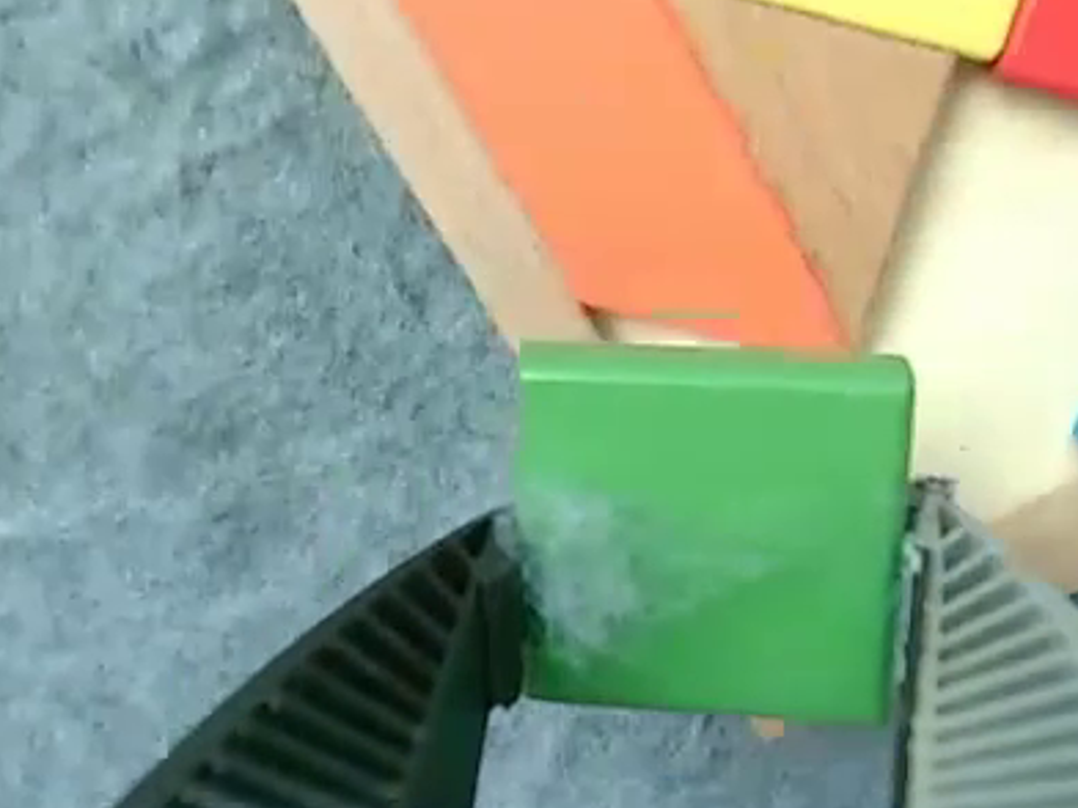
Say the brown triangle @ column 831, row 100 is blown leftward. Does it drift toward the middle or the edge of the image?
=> the middle
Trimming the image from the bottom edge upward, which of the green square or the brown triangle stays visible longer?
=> the brown triangle
